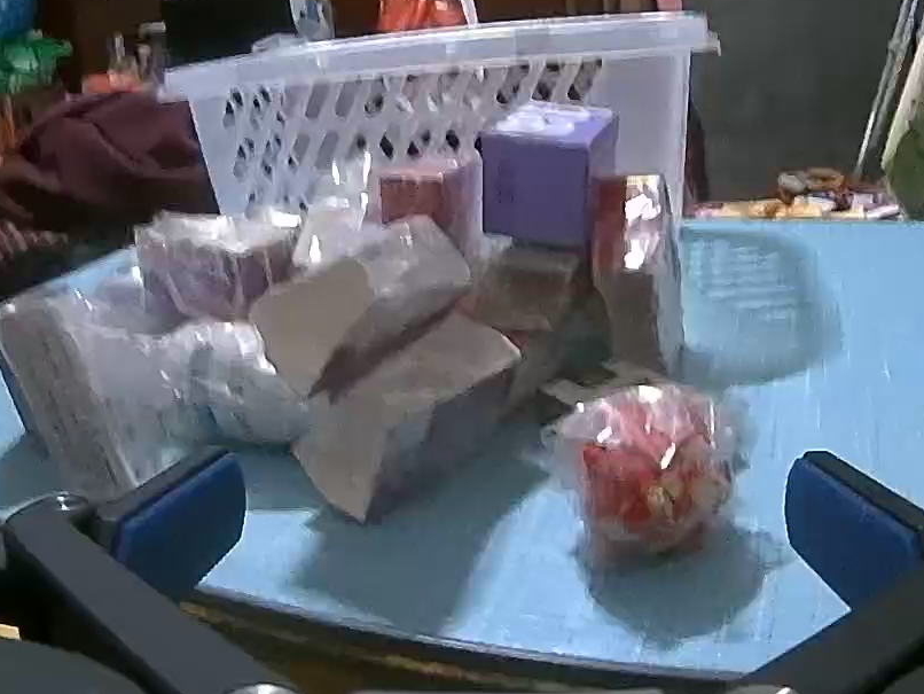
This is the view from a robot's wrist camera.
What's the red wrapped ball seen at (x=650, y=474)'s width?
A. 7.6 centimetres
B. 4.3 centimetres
B. 4.3 centimetres
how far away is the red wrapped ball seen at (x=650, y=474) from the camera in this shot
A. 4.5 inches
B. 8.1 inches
B. 8.1 inches
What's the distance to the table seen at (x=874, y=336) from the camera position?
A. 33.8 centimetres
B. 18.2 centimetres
A. 33.8 centimetres
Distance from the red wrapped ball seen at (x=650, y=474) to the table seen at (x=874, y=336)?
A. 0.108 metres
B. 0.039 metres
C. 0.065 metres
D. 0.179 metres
D. 0.179 metres
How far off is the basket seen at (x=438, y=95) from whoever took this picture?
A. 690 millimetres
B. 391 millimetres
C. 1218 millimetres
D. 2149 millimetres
B. 391 millimetres
